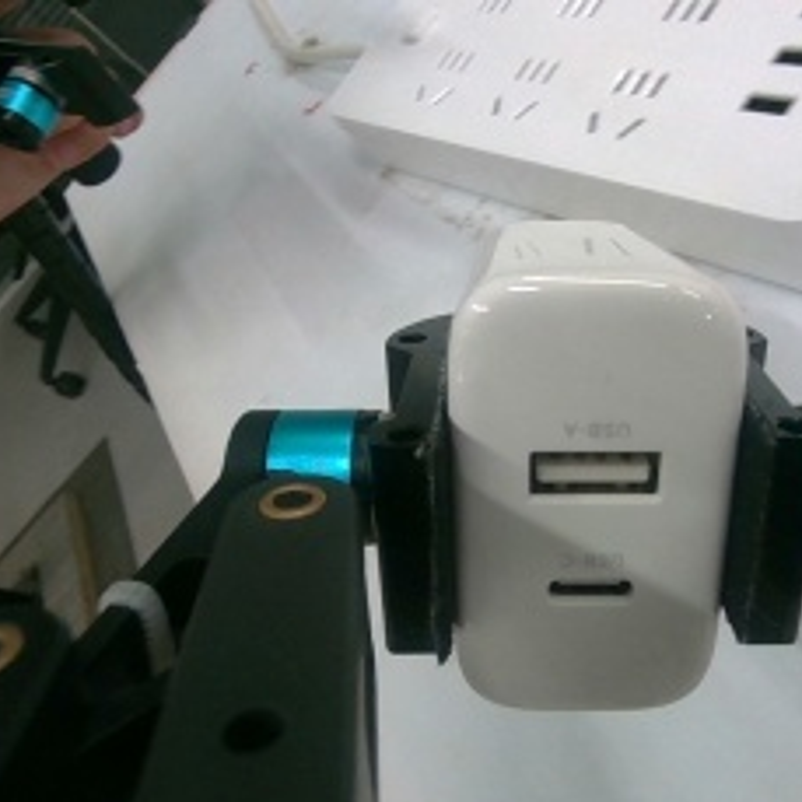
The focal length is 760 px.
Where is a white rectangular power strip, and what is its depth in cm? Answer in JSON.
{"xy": [733, 124], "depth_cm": 18.0}
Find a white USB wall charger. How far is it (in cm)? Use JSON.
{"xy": [597, 358], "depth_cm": 8.5}
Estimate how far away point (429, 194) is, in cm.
28.7
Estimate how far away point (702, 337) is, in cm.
8.4
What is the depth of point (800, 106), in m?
0.172
